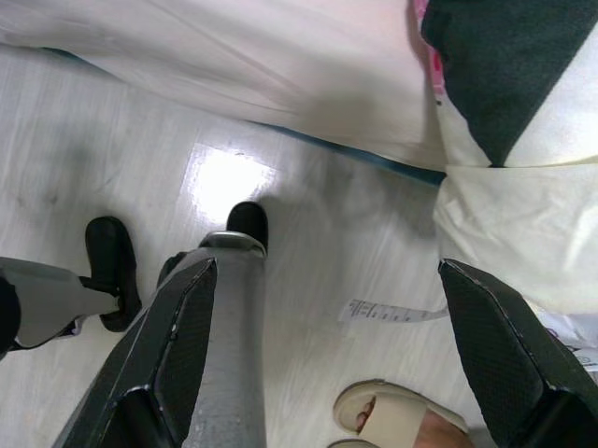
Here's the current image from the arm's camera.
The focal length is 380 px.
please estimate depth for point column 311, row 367 65 cm.
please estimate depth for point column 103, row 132 59 cm.
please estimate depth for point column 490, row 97 18 cm.
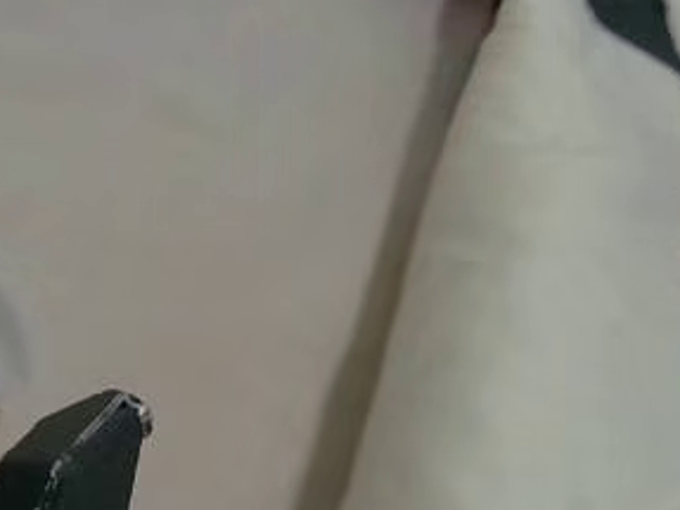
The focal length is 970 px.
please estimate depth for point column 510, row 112 28 cm.
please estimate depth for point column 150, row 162 25 cm.
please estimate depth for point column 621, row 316 25 cm.
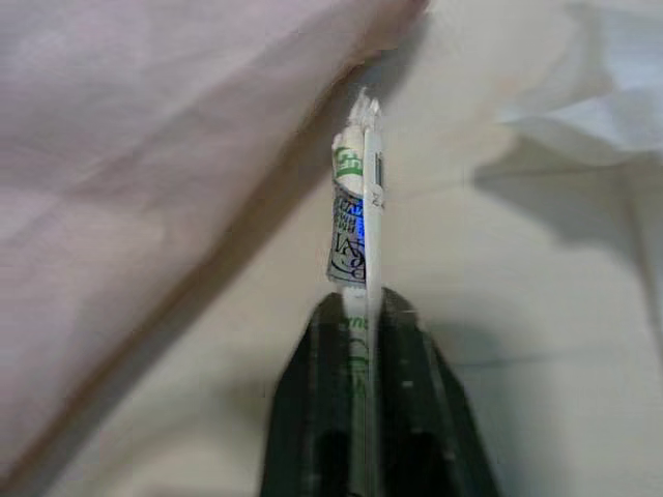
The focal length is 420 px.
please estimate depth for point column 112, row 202 9 cm.
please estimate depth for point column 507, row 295 10 cm.
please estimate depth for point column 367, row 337 9 cm.
